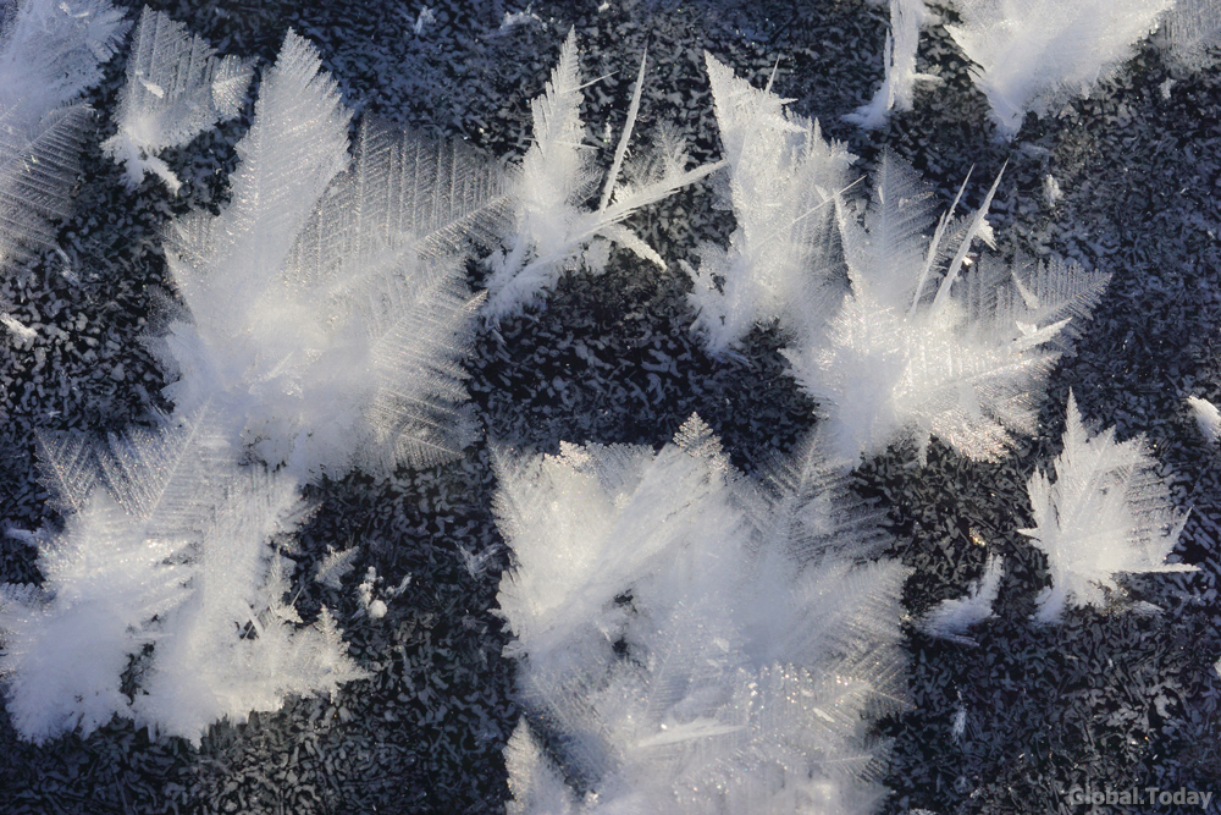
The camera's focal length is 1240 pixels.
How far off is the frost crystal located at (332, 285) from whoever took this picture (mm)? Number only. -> 118
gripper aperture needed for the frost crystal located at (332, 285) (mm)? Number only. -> 29
